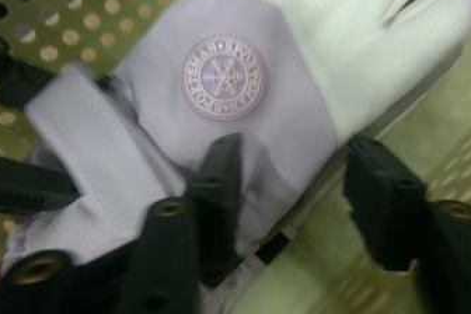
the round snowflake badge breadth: 24mm
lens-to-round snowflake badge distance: 92mm
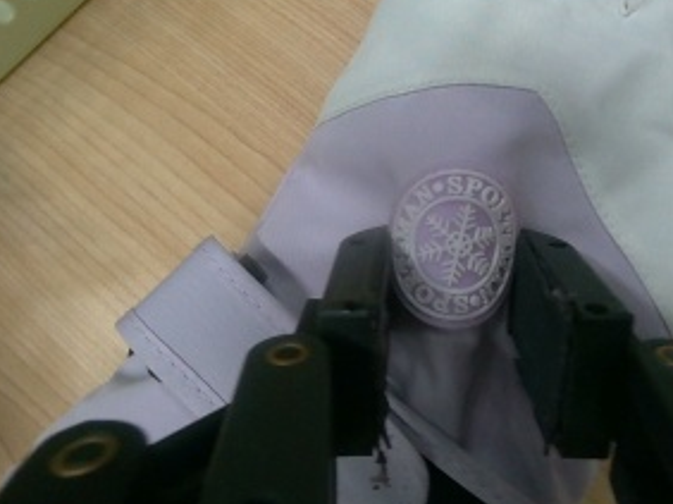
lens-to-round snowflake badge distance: 98mm
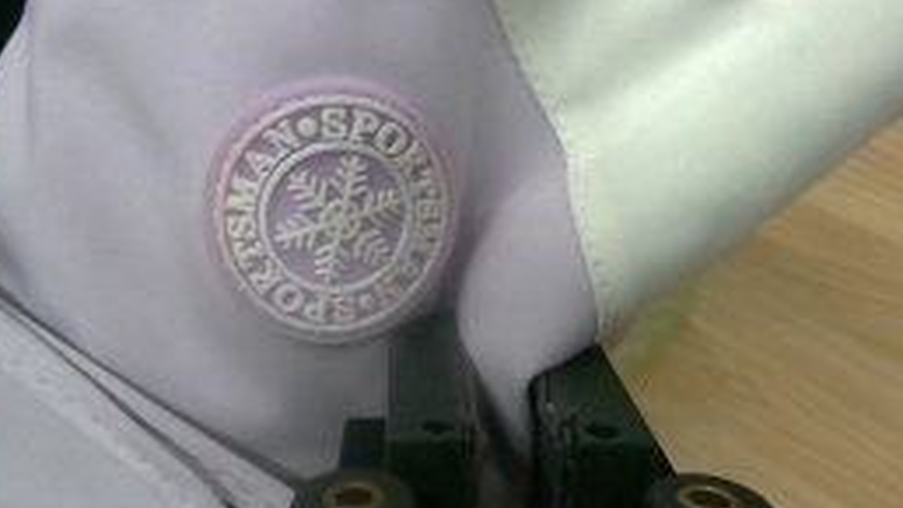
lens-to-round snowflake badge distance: 96mm
